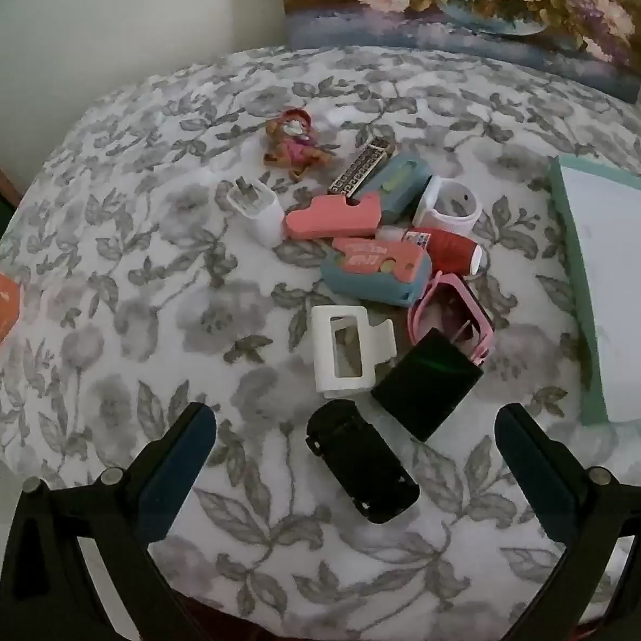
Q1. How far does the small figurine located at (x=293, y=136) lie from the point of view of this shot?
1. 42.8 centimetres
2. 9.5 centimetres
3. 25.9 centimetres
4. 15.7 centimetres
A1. 3.

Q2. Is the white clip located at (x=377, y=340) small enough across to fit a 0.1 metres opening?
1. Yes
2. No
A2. 1.

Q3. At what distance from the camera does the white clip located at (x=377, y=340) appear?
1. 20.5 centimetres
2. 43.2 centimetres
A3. 1.

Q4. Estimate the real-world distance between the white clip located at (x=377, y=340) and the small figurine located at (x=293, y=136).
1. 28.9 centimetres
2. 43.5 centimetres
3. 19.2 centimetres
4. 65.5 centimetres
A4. 3.

